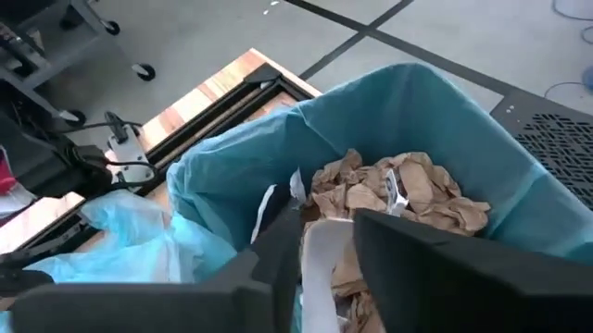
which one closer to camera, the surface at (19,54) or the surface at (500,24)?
The surface at (500,24).

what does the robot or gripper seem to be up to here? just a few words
putting trash in a bin

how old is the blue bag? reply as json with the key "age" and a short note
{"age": null, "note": "can't tell the bag's age from a photo"}

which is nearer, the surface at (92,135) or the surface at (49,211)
The surface at (49,211).

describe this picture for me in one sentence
a dark gripper is held over a container lined with a blue bag that has crumpled brown paper and a white item in it, with wooden surfaces and a grey floor around it.

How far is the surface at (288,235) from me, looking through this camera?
8.1 centimeters.

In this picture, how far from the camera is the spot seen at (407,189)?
20.7 centimeters.

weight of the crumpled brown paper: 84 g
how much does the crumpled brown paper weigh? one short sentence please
the crumpled brown paper weighs 84 g.

